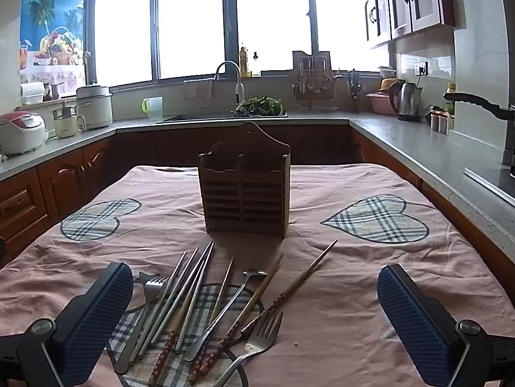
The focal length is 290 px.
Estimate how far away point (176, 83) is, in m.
2.149
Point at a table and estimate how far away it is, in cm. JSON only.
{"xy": [366, 377], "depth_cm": 21.4}
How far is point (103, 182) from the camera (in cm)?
161.0
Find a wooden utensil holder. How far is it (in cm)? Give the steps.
Location: (244, 186)
Edges: (241, 233), (246, 120)
Span in the image = √((246 - 241)² + (233 - 120)²) = 113 px
True span ≈ 19.8 cm
Distance from the camera = focal length × true span / span in the image = 290 × 19.8 / 113 = 50.8 cm
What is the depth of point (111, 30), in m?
2.248
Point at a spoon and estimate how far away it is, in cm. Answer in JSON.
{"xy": [197, 346], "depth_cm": 26.8}
